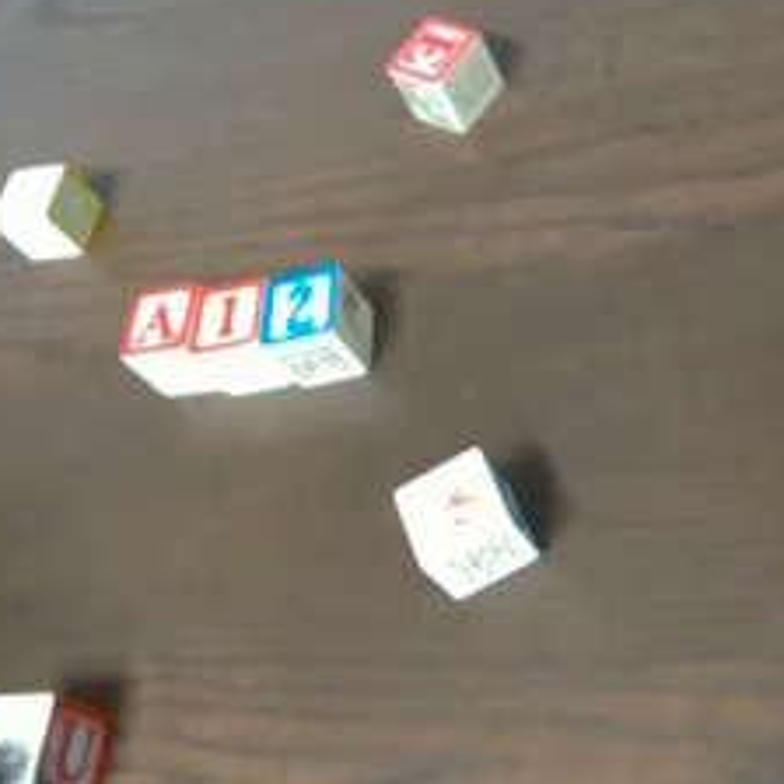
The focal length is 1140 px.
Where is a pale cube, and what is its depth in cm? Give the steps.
Position in the image: (47, 208)
Edge pixels: (12, 176), (81, 246)
Apparent size = sqrt((81 - 12)**2 + (246 - 176)**2) = 98 px
True size ~ 4.2 cm
Distance = focal length * true size / apparent size = 1140 * 4.2 / 98 = 48.9 cm
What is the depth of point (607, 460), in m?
0.362
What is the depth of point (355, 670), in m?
0.357
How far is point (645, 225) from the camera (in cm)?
40.3
